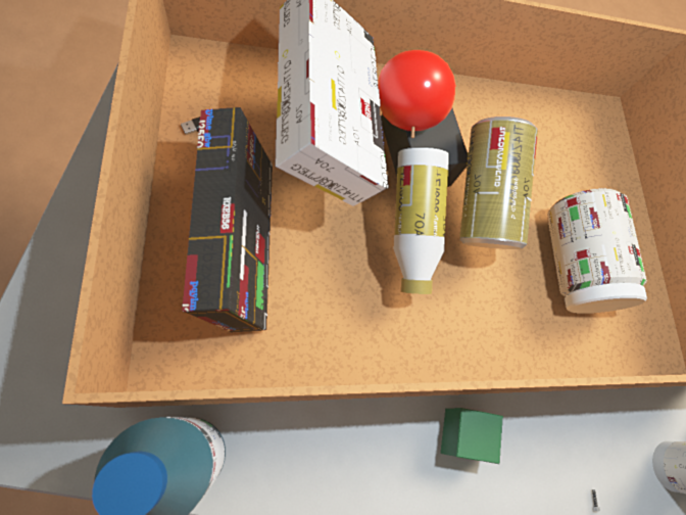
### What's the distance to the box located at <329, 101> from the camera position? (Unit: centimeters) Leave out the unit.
36.5

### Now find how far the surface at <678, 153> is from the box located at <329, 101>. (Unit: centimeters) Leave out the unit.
44.4

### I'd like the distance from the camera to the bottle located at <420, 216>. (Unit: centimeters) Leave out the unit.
41.9

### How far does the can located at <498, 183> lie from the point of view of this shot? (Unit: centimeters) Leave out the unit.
42.6

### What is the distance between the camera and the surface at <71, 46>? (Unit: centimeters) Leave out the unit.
125.3

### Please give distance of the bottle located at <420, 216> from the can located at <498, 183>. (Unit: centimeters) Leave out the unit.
8.2

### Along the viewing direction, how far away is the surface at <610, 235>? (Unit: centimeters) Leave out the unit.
44.9

